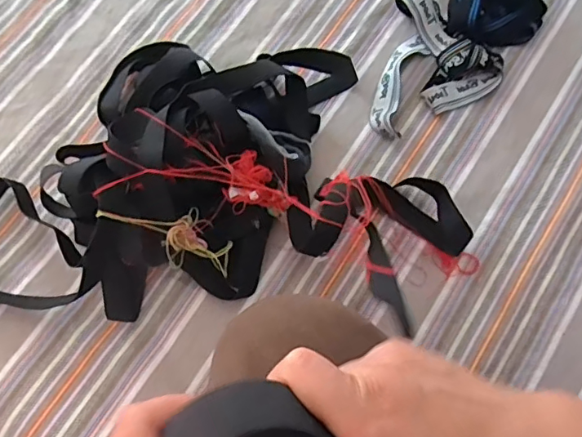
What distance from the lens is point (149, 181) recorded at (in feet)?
1.599

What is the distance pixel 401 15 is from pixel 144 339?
1.595ft

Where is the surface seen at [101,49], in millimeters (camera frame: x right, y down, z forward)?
(-235, -209, 647)

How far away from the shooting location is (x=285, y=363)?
8.99 inches

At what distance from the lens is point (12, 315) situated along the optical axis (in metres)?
0.527

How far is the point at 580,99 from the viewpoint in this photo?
2.045 feet

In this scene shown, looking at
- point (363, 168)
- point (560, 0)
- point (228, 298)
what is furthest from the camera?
point (560, 0)

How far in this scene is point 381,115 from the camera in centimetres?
60.3

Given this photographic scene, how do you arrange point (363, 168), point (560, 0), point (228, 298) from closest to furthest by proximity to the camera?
point (228, 298) < point (363, 168) < point (560, 0)

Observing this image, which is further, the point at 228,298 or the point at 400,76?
the point at 400,76

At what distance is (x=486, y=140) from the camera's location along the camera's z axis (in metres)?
0.613

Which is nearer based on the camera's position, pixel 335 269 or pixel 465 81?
pixel 335 269

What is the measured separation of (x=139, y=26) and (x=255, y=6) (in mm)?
148

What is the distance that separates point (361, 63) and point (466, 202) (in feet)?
0.683

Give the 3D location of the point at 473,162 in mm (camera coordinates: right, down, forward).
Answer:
(208, -64, 605)

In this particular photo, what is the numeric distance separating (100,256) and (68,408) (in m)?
0.155

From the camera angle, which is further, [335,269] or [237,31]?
[237,31]

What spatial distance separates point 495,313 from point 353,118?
265 millimetres

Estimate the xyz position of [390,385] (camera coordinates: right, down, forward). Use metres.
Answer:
(0.042, 0.071, 0.223)

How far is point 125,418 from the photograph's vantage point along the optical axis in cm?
21.3

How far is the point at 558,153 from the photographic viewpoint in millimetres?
601

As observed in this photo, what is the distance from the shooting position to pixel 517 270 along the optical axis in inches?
22.08

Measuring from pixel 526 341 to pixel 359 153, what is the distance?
0.264 m
